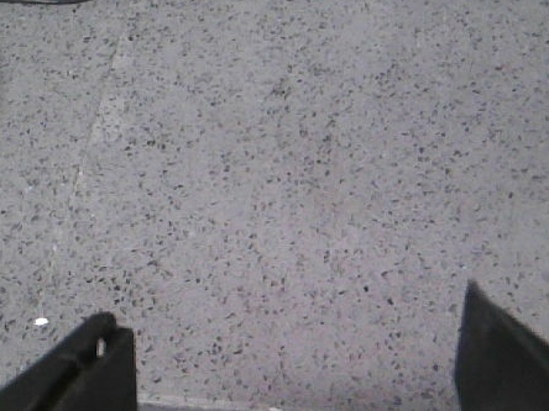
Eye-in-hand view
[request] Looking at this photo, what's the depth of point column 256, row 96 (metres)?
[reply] 0.288
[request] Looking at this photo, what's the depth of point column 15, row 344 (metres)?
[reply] 0.237
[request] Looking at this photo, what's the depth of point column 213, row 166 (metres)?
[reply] 0.270
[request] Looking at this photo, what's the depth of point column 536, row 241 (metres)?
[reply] 0.245
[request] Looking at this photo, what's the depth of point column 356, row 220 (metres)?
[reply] 0.254
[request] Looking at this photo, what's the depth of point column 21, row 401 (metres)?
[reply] 0.084
